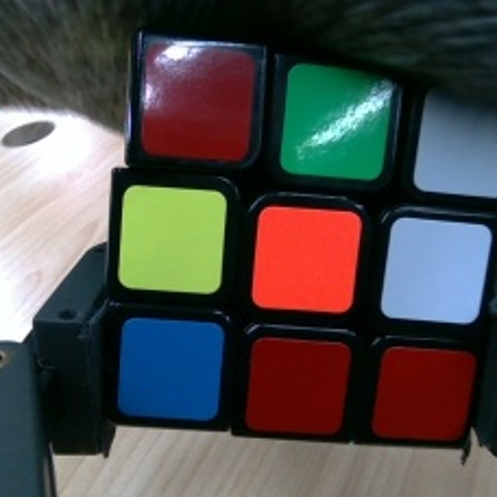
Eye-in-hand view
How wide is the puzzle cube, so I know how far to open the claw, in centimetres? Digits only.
6.3
